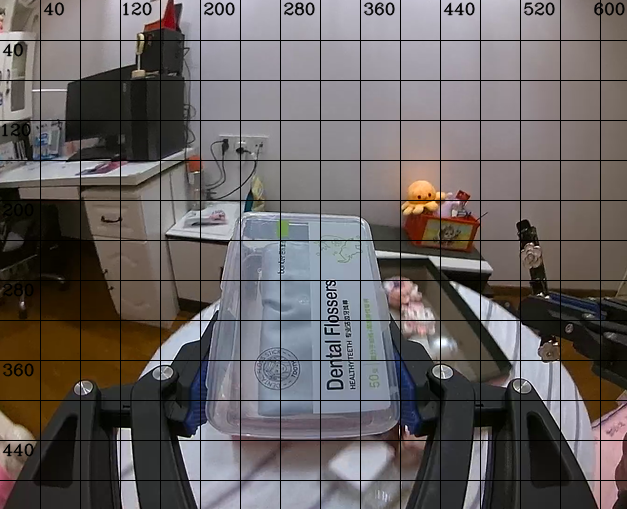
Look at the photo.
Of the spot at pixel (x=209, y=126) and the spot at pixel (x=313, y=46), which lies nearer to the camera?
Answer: The spot at pixel (x=313, y=46).
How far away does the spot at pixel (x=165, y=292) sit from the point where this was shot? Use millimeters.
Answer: ~1161 millimetres.
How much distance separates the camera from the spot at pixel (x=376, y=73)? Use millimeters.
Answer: ~1111 millimetres.
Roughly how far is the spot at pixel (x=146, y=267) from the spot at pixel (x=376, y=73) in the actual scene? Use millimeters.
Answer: ~1311 millimetres.
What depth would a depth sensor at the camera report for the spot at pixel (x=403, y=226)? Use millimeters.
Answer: ~1469 millimetres.
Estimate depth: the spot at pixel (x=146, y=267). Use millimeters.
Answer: ~1021 millimetres.
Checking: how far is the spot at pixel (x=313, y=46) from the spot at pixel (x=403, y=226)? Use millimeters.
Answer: ~1009 millimetres.
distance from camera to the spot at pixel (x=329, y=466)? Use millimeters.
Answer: ~186 millimetres.
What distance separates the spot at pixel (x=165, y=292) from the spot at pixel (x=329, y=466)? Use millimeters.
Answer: ~1188 millimetres.
